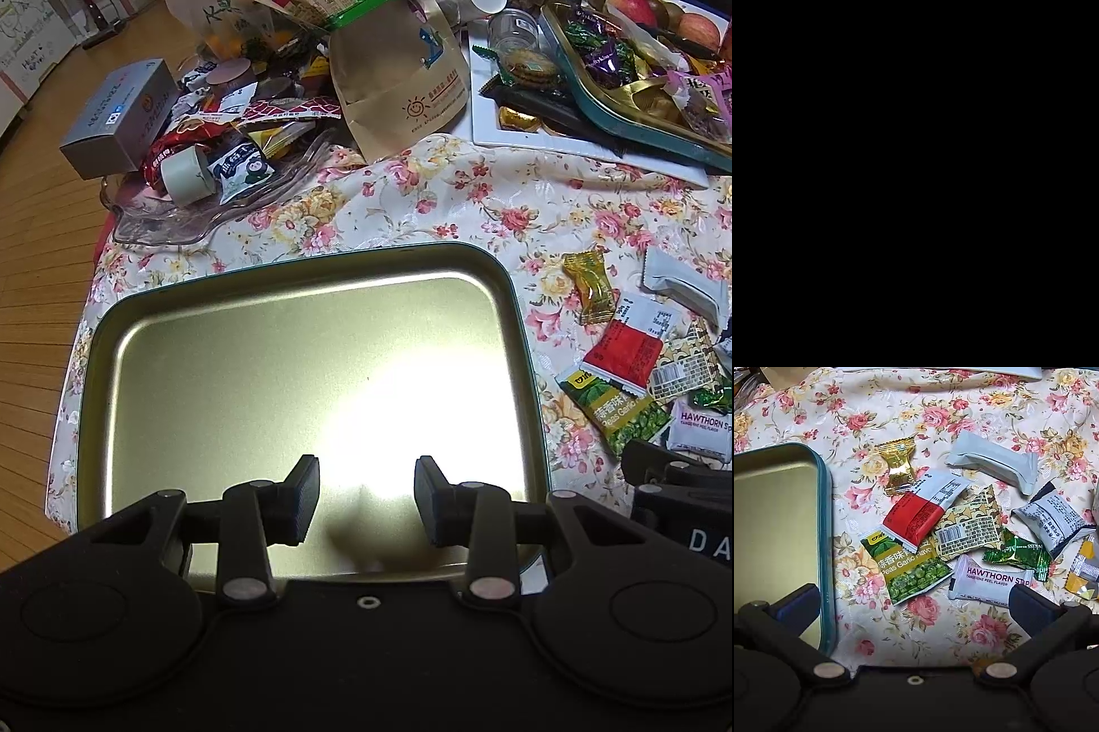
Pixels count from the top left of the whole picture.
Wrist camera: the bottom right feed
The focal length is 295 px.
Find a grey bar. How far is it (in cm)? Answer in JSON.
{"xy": [993, 461], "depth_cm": 24.3}
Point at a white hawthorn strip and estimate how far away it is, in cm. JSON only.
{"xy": [989, 579], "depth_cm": 21.7}
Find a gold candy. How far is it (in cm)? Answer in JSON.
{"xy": [898, 465], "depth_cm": 25.5}
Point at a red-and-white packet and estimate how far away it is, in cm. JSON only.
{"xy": [922, 512], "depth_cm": 22.9}
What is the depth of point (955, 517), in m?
0.228
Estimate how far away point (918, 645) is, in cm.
21.7
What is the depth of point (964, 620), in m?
0.220
